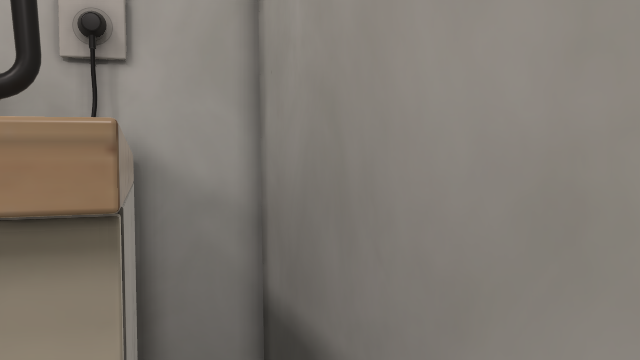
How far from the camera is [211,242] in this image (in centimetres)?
82.2

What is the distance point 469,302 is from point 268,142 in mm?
515

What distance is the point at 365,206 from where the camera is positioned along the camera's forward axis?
45.4 cm

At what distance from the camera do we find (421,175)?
36.3 centimetres

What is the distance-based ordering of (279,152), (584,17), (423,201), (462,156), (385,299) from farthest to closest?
(279,152) → (385,299) → (423,201) → (462,156) → (584,17)

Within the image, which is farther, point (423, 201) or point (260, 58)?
point (260, 58)

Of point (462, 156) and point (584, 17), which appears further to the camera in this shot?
point (462, 156)

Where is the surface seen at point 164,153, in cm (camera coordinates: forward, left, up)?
(79.9, 21.9, 3.7)

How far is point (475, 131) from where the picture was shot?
0.30 meters

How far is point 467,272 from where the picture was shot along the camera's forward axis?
1.030 ft

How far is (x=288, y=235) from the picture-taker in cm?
69.3

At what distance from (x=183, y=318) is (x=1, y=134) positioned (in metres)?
0.63

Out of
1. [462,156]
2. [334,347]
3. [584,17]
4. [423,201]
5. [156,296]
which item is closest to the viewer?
[584,17]

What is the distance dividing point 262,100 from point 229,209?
0.17 metres

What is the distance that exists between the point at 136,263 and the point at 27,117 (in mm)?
601

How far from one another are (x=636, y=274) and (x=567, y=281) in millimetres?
36

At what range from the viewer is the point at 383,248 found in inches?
16.61

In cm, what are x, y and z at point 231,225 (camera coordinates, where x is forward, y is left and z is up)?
(83.0, 13.0, -6.7)

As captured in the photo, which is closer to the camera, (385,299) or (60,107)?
(385,299)

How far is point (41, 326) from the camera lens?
0.25 metres

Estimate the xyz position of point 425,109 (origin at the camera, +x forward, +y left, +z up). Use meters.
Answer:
(0.356, -0.066, 0.044)

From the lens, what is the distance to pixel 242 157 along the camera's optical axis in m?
0.83

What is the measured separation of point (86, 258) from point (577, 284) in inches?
8.43
